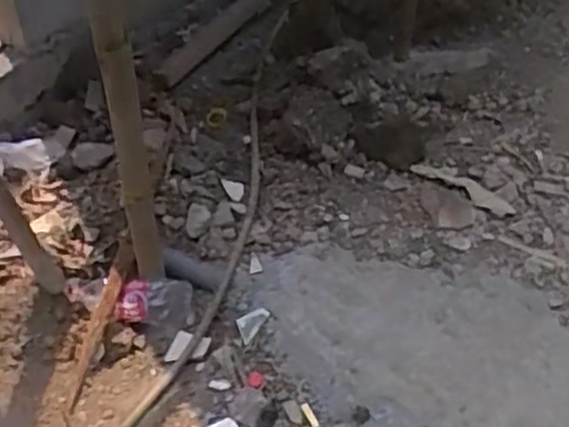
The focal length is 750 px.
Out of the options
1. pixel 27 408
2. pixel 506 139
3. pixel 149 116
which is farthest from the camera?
pixel 506 139

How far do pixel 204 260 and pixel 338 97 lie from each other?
66.5 cm

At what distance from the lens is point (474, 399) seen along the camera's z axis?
1.480m

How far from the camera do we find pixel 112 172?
5.911 ft

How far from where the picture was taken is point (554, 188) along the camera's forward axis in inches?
80.32

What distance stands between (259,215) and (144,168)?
30.3cm

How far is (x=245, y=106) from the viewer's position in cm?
202.4

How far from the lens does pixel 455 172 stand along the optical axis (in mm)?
2035

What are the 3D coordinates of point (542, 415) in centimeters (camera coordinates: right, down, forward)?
(50.1, 39.2, 145.8)

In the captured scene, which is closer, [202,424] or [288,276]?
[202,424]

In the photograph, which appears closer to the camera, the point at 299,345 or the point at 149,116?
the point at 299,345

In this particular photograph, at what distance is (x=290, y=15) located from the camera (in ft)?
7.204

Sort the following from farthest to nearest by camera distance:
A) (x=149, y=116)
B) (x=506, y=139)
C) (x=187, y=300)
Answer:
(x=506, y=139) → (x=149, y=116) → (x=187, y=300)

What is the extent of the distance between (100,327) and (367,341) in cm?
57.7

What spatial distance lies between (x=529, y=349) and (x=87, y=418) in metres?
0.906

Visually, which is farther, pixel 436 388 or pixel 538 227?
pixel 538 227

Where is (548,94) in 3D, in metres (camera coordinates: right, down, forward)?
(0.837, -0.376, 2.379)

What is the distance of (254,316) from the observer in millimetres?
1635

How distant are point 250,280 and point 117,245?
32.1 centimetres

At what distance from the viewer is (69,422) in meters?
1.465

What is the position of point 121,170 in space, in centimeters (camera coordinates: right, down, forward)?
(-39.2, -10.3, 180.4)

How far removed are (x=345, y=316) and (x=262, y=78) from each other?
30.06 inches

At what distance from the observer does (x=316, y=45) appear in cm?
227.0
